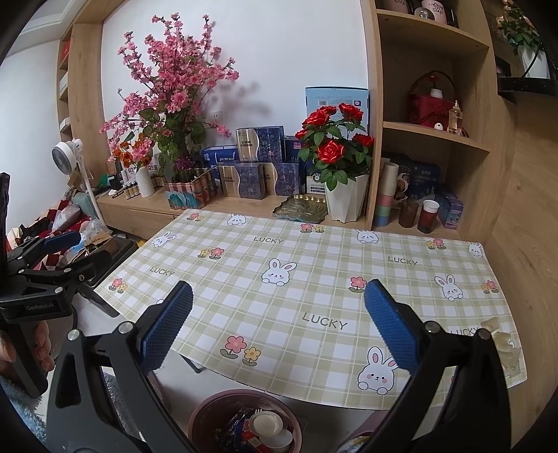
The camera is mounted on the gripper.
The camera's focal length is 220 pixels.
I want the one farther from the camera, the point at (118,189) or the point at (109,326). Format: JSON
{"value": "point at (118,189)"}
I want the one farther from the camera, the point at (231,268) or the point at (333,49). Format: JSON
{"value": "point at (333,49)"}
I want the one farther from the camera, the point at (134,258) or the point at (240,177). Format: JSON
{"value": "point at (240,177)"}
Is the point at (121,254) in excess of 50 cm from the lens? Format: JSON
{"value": true}
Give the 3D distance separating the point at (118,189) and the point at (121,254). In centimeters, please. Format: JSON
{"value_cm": 75.6}
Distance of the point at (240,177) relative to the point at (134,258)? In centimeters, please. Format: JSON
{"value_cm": 59.0}
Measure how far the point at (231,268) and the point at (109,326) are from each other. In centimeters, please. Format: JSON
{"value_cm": 101.3}
